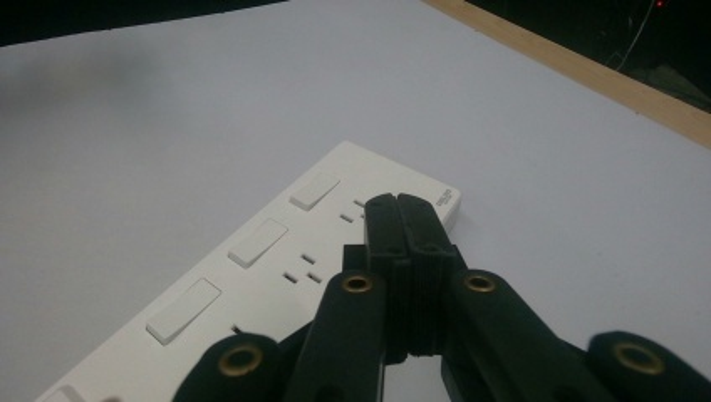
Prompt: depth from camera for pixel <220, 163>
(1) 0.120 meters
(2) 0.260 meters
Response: 2

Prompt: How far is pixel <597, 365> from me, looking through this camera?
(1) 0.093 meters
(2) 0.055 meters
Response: 2

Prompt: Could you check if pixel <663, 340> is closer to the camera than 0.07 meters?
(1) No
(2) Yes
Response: 1

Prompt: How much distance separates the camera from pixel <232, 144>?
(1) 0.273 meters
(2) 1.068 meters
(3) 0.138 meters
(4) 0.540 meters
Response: 1

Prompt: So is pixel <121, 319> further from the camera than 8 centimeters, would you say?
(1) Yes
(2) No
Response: 1

